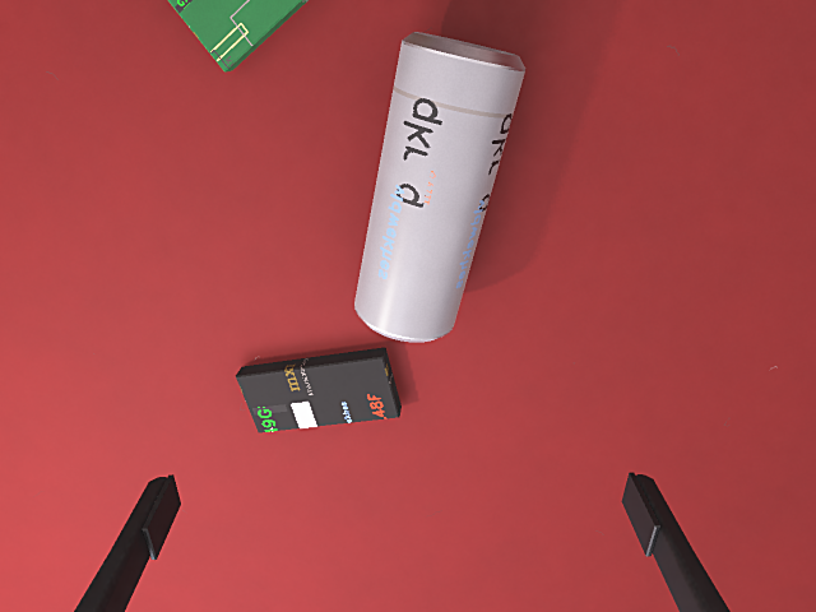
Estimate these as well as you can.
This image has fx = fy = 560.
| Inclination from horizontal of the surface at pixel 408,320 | 6 degrees |
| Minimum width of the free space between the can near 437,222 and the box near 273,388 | 0.04 m |
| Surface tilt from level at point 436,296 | 30 degrees |
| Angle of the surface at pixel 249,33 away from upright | 90 degrees |
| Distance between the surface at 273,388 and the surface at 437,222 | 0.16 m |
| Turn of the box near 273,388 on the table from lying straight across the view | 12 degrees |
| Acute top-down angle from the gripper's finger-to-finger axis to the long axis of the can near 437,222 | 79 degrees |
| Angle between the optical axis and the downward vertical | 27 degrees |
